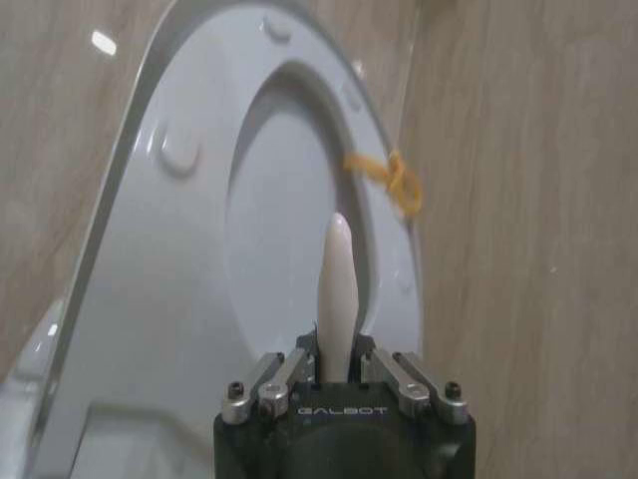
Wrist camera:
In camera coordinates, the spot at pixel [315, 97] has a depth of 46.6cm.
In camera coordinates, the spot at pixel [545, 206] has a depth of 62.1cm.
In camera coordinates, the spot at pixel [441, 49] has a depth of 95.5cm.
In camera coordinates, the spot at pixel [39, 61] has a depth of 46.0cm.
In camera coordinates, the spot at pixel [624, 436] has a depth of 45.7cm.
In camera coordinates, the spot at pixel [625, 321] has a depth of 48.8cm.
